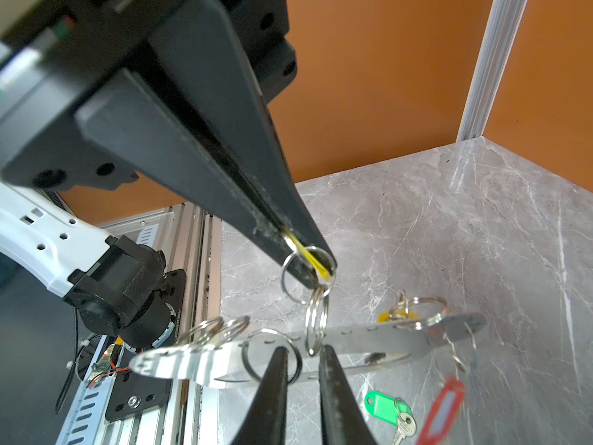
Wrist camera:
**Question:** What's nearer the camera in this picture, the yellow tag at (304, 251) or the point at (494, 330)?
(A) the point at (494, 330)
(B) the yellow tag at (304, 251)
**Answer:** B

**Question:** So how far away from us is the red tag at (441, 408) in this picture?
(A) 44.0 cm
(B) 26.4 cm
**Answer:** B

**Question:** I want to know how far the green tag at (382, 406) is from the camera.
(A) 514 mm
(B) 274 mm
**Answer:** B

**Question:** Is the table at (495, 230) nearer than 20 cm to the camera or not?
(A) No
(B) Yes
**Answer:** A

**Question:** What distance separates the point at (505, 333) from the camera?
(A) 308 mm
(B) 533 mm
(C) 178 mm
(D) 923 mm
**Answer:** A

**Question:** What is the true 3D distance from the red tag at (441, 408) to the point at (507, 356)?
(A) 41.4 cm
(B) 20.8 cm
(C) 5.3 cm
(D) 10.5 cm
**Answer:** D

